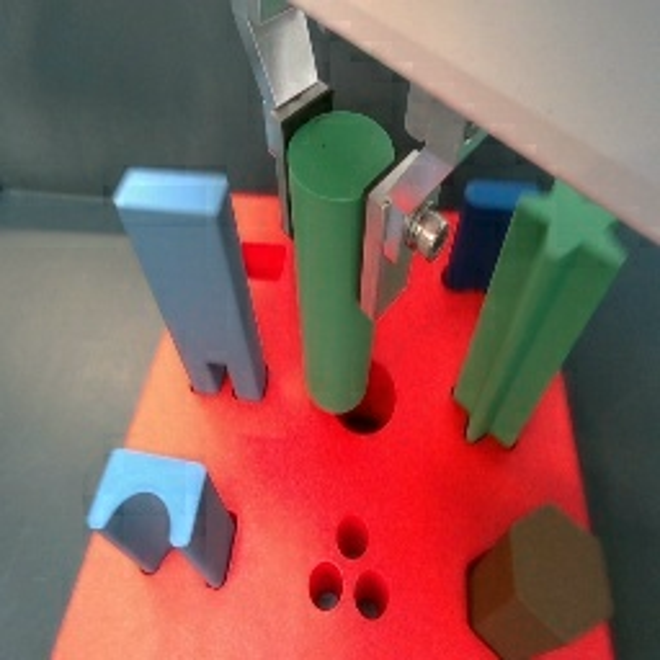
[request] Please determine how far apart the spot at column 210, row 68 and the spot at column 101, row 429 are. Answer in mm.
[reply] around 208 mm
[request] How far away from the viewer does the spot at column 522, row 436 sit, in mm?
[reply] around 206 mm
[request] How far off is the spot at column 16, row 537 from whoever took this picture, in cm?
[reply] around 24 cm
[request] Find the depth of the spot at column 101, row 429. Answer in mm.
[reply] around 271 mm
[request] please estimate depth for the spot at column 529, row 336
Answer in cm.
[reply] around 15 cm
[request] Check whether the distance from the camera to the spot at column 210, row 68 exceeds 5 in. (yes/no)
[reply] yes
